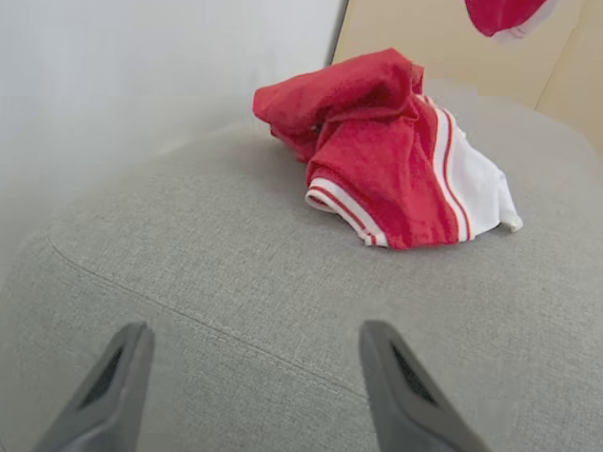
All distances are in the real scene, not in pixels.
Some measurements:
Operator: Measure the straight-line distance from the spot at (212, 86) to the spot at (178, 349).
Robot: 32.2 in.
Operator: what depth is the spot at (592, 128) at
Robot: 58.5 in.
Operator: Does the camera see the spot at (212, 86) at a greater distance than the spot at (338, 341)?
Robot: Yep.
